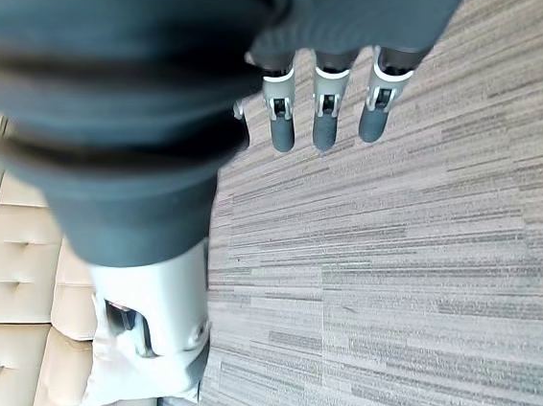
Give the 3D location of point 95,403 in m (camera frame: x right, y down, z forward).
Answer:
(-0.607, 0.694, 1.022)

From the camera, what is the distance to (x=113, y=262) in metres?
0.076

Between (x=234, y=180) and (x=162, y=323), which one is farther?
(x=234, y=180)

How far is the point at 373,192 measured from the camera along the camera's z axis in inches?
30.40

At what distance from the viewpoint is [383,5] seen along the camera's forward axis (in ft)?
0.218

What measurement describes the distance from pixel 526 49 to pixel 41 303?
6.548 ft

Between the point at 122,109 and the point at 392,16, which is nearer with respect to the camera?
the point at 122,109

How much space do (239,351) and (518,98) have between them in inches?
39.08

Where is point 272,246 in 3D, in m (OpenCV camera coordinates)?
(0.006, 0.143, 0.978)

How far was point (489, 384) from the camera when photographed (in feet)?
1.817

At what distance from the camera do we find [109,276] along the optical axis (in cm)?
8.1

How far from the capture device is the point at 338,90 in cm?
12.0

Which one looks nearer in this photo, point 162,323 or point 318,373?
point 162,323

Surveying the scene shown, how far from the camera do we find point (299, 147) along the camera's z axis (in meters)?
0.972

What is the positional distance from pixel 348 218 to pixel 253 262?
1.240ft

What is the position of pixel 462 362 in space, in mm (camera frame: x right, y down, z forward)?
(372, 311, 590)

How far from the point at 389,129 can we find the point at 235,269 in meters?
0.677

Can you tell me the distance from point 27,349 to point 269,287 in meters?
1.297

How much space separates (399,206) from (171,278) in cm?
69.0

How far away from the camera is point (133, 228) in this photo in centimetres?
6.8

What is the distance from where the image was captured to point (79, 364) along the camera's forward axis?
42.31 inches

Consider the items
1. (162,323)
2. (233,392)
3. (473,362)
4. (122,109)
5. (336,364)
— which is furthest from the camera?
(233,392)

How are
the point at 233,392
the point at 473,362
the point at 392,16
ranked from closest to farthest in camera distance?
the point at 392,16 < the point at 473,362 < the point at 233,392
